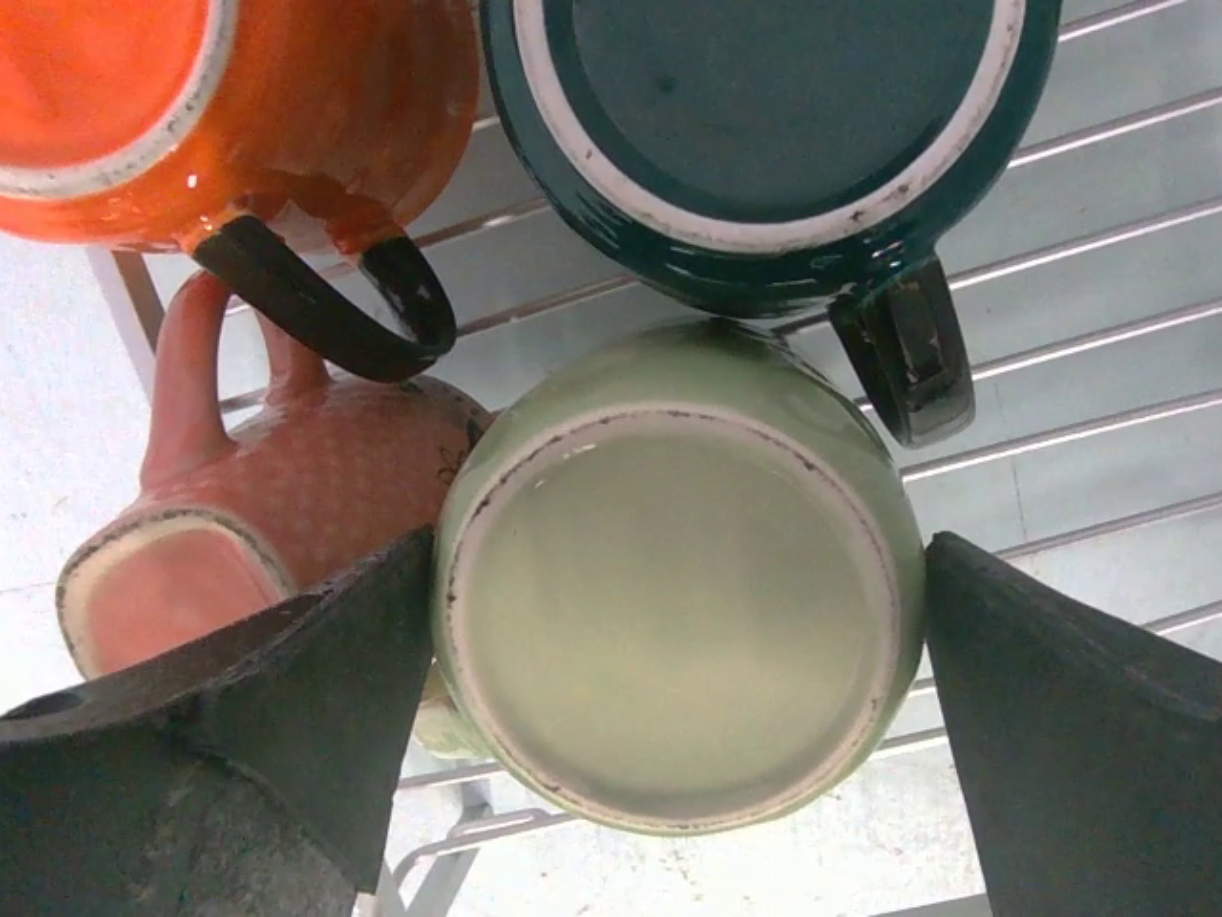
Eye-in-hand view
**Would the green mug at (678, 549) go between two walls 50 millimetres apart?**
No.

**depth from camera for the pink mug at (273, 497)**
Approximately 137 millimetres.

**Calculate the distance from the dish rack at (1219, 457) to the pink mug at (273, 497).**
Approximately 254 millimetres.

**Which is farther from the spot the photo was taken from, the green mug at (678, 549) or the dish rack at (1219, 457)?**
The dish rack.

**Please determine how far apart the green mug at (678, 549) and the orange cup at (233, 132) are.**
Approximately 93 millimetres.

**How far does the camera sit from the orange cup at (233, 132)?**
Approximately 125 millimetres.

